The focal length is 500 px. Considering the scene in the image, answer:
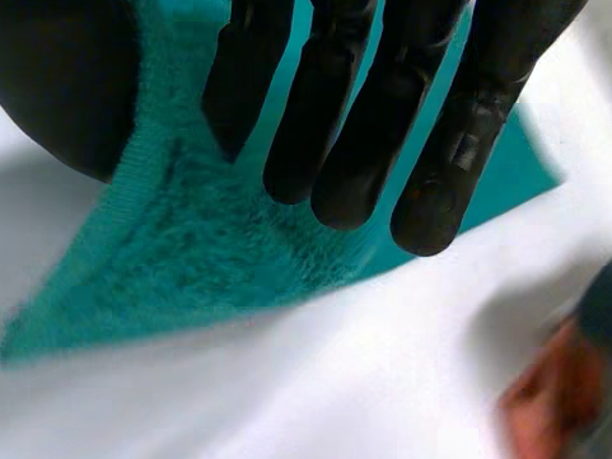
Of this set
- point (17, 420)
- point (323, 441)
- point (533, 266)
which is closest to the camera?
point (17, 420)

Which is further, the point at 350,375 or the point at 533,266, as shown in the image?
the point at 533,266

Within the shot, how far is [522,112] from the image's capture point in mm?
419

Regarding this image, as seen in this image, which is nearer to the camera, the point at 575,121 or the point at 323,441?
the point at 323,441

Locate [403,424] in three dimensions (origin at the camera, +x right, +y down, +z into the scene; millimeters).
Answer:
(45, 91, 234)

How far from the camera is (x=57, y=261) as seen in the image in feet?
0.530

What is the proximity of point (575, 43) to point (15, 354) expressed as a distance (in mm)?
630

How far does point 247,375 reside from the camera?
0.192m

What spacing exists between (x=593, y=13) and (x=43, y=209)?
621 millimetres

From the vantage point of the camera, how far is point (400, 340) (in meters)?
0.250

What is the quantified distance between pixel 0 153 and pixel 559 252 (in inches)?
14.45

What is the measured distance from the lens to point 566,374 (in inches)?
11.01

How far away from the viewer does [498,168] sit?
0.365 meters

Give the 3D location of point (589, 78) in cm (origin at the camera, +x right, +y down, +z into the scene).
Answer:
(31.0, -16.6, 57.2)

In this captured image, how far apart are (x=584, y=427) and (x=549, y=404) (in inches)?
0.72

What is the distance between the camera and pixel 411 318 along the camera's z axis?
0.260 metres

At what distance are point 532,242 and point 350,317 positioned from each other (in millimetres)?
190

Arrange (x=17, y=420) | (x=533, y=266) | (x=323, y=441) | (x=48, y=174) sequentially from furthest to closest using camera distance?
(x=533, y=266) → (x=323, y=441) → (x=48, y=174) → (x=17, y=420)

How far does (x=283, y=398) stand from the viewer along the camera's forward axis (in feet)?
0.651

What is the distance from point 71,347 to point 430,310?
0.600ft

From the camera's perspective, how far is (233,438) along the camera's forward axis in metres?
0.180

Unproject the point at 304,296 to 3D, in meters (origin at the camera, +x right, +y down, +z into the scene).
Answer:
(-0.001, 0.030, 0.220)

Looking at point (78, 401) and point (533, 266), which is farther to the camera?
point (533, 266)
